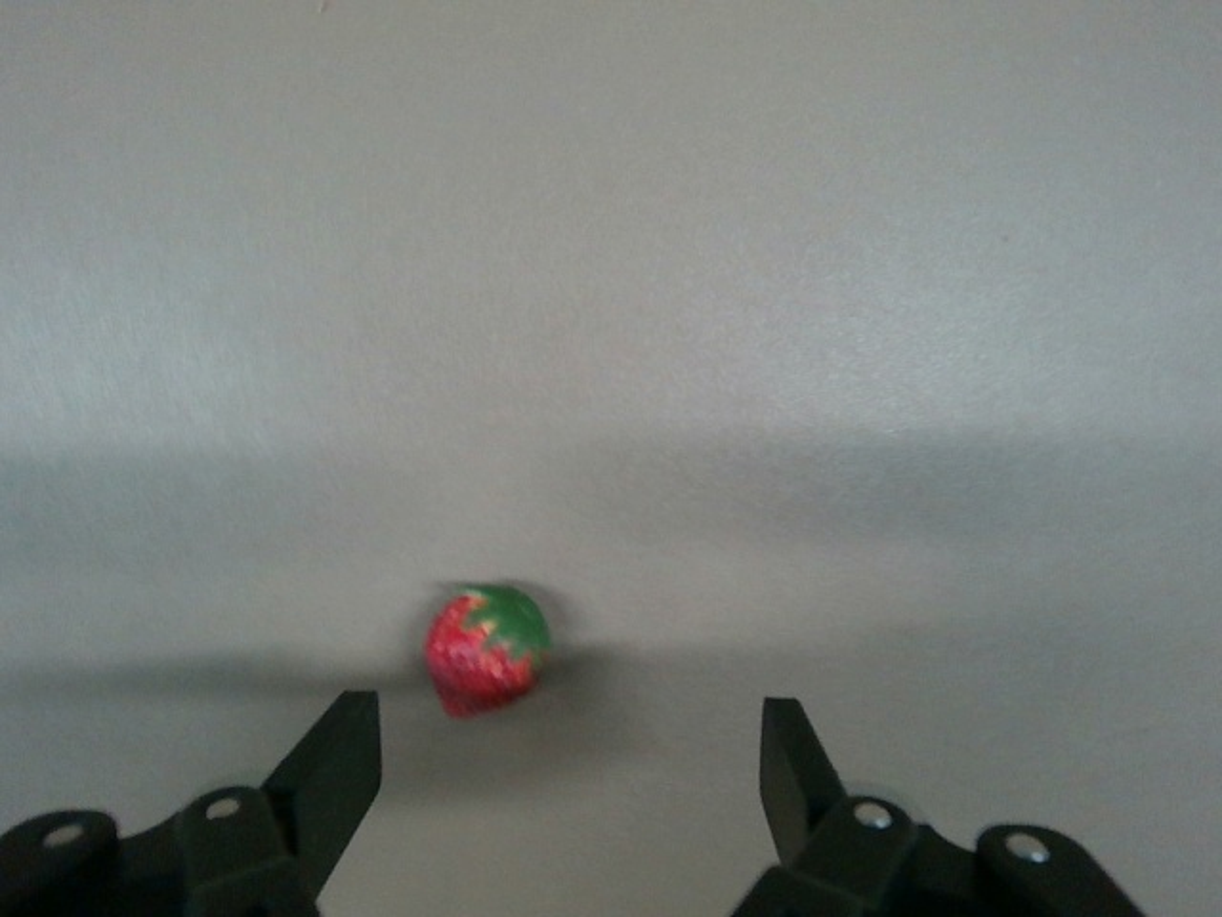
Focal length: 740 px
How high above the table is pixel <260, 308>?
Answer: 0.0 centimeters
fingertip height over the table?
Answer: 4.6 centimeters
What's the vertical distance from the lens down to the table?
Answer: 20.7 centimeters
